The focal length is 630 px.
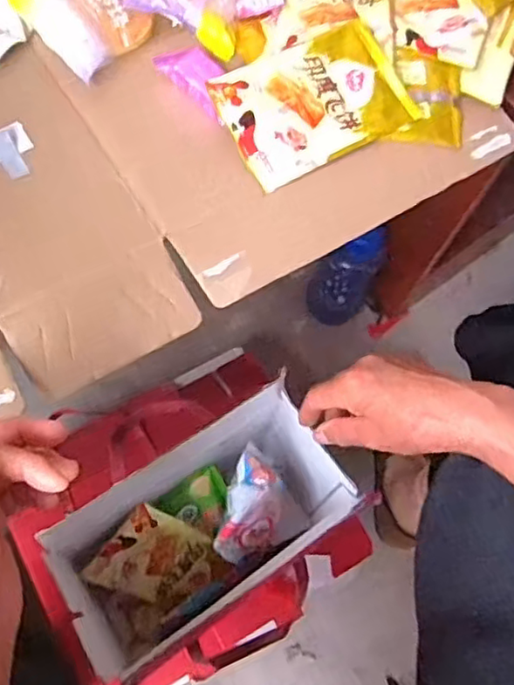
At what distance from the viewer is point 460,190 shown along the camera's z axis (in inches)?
33.65

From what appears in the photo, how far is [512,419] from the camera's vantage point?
0.396 metres

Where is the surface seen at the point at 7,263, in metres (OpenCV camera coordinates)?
(-0.185, -0.059, 0.452)

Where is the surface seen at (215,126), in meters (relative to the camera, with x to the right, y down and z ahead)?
(-0.035, -0.177, 0.510)

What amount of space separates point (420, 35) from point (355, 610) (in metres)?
0.685

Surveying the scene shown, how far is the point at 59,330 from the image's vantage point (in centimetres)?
44.9

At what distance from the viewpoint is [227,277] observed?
1.564 ft

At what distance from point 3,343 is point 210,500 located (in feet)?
1.040

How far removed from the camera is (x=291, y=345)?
39.47 inches

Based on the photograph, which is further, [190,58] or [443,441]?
[190,58]

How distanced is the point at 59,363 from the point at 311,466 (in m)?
0.323

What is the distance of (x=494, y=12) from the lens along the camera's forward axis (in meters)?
0.583

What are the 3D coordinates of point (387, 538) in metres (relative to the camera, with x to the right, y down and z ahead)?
(0.178, 0.269, 0.872)

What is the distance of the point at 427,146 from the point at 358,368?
214mm

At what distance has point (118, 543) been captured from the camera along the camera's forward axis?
2.021 ft

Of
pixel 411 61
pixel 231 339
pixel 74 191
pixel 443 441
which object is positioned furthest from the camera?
pixel 231 339

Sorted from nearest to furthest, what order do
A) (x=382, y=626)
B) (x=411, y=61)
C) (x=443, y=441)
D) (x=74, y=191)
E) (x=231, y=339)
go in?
(x=443, y=441) → (x=74, y=191) → (x=411, y=61) → (x=382, y=626) → (x=231, y=339)

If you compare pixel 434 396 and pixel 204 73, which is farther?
pixel 204 73

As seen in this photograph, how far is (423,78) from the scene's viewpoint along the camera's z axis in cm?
55.3

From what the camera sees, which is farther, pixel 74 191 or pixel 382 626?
pixel 382 626

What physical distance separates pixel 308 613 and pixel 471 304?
557 millimetres

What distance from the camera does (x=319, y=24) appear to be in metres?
0.552

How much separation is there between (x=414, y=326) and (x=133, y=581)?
637 millimetres
